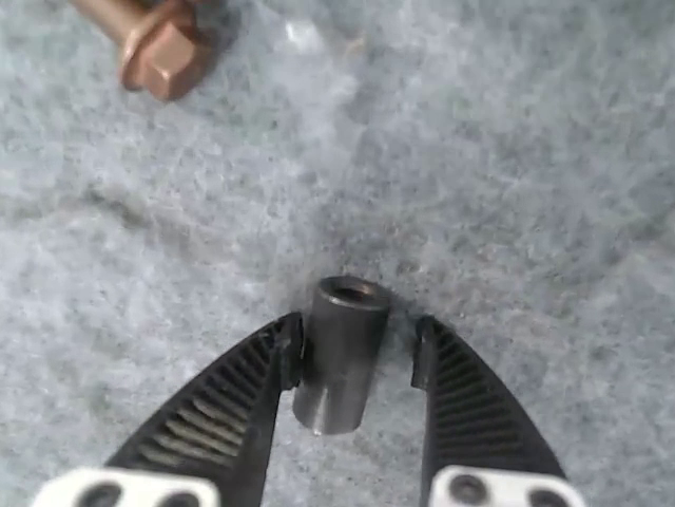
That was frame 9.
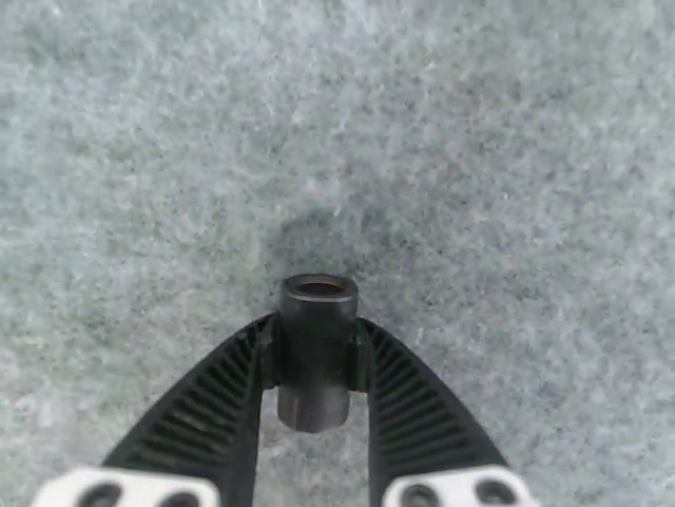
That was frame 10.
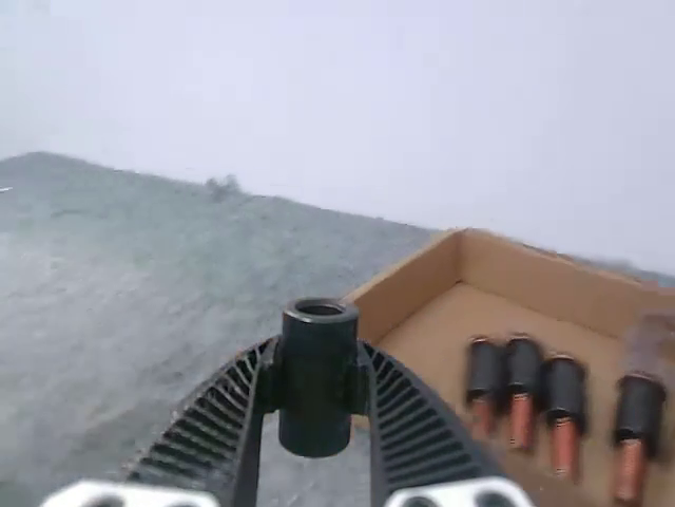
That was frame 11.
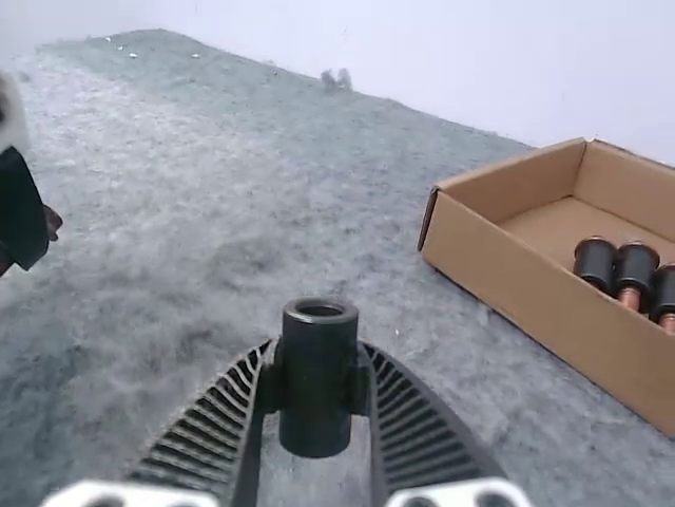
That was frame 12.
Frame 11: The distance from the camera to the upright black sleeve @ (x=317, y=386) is 0.11 meters.
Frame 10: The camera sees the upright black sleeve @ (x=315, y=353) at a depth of 0.11 meters.
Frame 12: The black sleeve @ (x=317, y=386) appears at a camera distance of 0.11 meters.
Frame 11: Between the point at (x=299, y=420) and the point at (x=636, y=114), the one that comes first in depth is the point at (x=299, y=420).
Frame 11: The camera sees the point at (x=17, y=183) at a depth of 0.50 meters.
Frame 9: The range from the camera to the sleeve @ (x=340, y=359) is 0.11 meters.
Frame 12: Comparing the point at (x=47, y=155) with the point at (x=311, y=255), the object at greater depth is the point at (x=47, y=155).
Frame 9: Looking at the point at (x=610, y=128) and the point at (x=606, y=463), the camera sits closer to the point at (x=610, y=128).
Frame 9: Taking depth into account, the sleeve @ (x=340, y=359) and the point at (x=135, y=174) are 0.06 meters apart.
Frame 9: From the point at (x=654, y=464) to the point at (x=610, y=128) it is 0.10 meters.
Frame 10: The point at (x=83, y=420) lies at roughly 0.13 meters from the camera.
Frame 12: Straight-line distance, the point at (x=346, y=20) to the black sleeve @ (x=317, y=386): 0.43 meters.
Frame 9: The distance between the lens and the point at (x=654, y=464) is 0.13 meters.
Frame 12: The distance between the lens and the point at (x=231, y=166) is 0.33 meters.
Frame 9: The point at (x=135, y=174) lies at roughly 0.11 meters from the camera.
